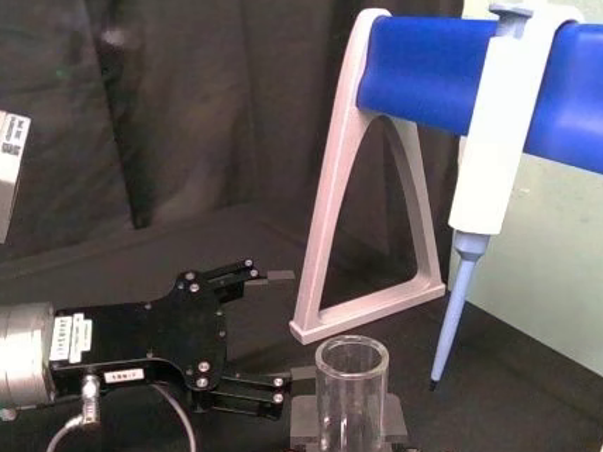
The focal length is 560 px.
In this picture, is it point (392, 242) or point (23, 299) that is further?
point (392, 242)

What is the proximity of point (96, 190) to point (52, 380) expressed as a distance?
1.510ft

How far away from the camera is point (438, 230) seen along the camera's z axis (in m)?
0.92

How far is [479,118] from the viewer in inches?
11.58

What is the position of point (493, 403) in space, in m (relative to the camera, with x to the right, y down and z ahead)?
(0.151, 0.139, 0.431)

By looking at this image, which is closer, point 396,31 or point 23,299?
point 396,31

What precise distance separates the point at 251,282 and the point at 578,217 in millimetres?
579

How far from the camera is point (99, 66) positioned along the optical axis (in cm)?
66.8

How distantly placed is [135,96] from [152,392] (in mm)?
407

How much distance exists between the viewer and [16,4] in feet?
1.95

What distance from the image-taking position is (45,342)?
30.1 centimetres

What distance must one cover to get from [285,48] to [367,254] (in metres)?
0.31

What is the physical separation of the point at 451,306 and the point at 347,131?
0.585 ft

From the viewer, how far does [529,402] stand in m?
0.43

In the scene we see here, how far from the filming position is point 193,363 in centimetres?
30.8

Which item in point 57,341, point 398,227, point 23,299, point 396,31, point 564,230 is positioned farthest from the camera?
point 398,227

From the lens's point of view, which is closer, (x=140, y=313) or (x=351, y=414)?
(x=351, y=414)

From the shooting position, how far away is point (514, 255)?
2.897 ft

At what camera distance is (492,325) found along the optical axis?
0.52 meters

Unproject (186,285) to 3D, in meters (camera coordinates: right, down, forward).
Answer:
(-0.073, 0.038, 0.355)

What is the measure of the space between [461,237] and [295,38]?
0.53 meters

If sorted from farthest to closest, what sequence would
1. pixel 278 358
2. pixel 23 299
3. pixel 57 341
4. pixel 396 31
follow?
pixel 23 299 > pixel 278 358 > pixel 396 31 > pixel 57 341

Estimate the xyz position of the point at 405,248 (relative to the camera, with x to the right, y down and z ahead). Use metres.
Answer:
(0.171, 0.037, 0.919)
